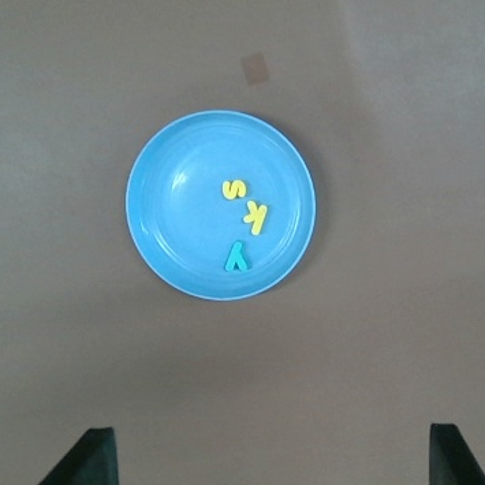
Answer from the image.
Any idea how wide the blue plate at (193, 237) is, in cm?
19.6 cm.

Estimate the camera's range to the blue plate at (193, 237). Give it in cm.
57.4 cm.

